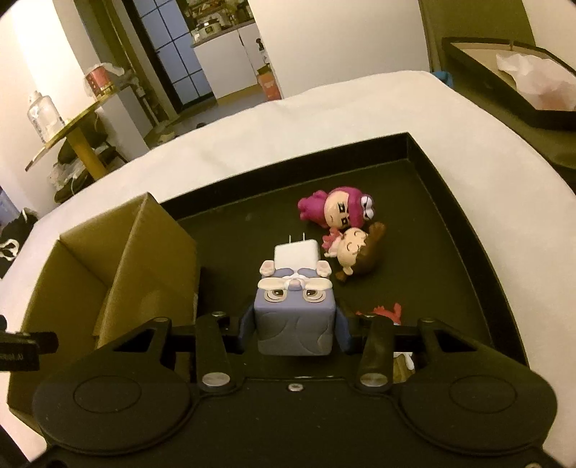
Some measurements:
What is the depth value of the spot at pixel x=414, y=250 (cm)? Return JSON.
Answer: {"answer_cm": 18.8}
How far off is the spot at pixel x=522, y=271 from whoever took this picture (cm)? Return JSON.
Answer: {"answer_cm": 14.3}
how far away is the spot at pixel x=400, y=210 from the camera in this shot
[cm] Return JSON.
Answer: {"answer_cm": 21.7}
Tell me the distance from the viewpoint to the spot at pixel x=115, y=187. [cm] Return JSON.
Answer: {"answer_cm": 53.3}
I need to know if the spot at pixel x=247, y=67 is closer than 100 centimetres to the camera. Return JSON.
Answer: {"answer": false}
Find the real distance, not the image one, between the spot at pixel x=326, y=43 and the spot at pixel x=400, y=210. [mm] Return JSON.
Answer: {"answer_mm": 1303}
